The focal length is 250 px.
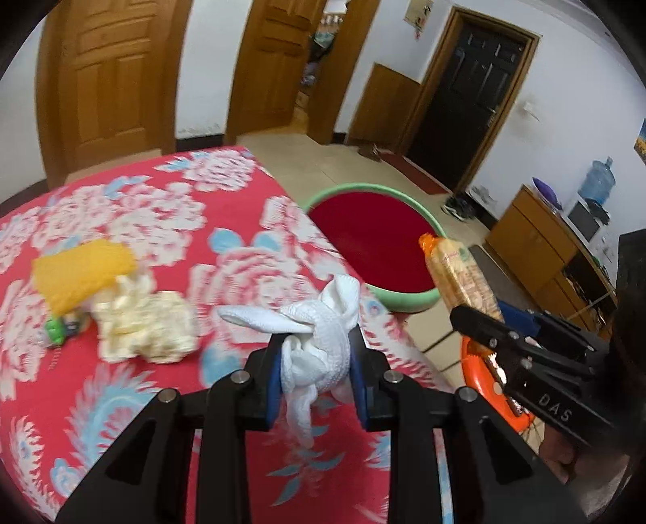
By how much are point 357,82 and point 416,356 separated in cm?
221.3

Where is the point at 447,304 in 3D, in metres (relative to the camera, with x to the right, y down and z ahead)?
(0.089, 0.026, 0.156)

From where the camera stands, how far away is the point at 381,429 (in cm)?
6.5

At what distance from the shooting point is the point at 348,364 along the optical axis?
0.10 metres

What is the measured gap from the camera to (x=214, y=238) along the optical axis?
229 millimetres

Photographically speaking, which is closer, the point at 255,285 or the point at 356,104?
the point at 255,285

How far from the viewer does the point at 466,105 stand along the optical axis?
5.761 ft

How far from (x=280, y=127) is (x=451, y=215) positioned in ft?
5.75

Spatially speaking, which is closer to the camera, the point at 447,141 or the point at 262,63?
the point at 262,63

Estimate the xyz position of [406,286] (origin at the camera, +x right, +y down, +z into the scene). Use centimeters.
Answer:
(17.3, 3.8, 47.4)

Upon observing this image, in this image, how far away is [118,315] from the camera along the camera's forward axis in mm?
109

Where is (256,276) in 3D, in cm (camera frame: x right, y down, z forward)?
(-5.5, 0.8, 21.3)

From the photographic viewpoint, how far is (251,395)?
72mm

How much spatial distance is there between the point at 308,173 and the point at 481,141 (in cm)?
174.2

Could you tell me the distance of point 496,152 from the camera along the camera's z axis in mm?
1631

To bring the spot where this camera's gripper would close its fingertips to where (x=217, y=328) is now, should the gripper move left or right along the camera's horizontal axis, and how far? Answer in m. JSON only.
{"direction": "left", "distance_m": 0.076}

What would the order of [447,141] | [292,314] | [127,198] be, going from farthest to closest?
[447,141], [127,198], [292,314]

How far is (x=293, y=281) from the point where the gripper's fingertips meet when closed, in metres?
0.10

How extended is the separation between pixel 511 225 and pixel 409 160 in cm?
153.7

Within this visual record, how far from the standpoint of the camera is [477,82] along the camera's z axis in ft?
5.08

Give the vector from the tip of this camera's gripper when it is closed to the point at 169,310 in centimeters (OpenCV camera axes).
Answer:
(-9.4, -0.8, 0.4)

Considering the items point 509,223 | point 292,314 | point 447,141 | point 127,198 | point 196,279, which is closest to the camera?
point 292,314

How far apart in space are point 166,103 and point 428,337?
6.119 feet

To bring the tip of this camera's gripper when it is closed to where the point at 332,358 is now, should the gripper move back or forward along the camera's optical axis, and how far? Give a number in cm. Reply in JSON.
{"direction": "back", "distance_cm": 3.3}

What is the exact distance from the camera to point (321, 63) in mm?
2335

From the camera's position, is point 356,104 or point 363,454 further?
point 356,104

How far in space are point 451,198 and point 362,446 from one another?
211.2 centimetres
